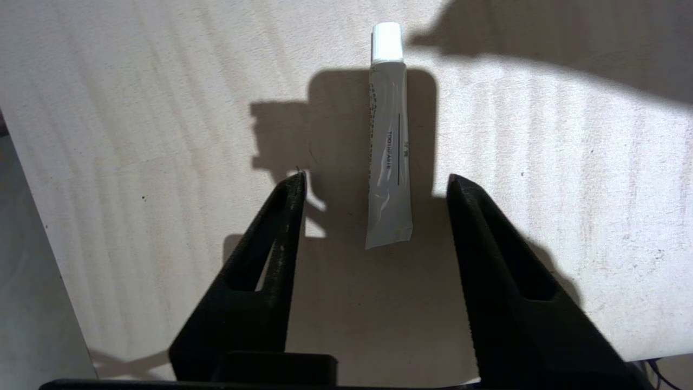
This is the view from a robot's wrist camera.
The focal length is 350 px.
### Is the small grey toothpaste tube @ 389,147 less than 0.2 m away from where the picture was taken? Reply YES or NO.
YES.

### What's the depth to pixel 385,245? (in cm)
13.2 cm.

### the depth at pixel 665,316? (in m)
0.130 m.

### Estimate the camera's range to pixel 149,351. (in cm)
15.1 cm.

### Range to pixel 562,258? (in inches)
5.0 in.

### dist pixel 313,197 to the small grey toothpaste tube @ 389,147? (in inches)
1.3 in.

